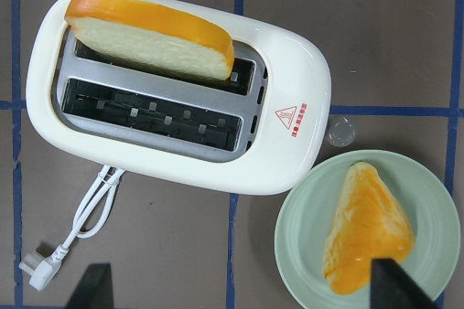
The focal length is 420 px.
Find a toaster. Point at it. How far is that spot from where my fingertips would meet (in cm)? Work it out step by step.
Where the fingertips would meet: pixel (239, 272), depth ≈ 16.0 cm
Toaster: pixel (242, 134), depth ≈ 30.6 cm
Forward = object depth - fingertip depth = 30.6 - 16.0 = 14.6 cm
Right of the fingertips ≈ 1.3 cm
Down from the fingertips ≈ -4.4 cm
Straight-line distance = √(forward² + right² + down²) = √(14.6² + 1.3² + (-4.4)²) = 15.3 cm
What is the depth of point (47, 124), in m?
0.307
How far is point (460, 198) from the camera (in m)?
0.474
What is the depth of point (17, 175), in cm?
48.0
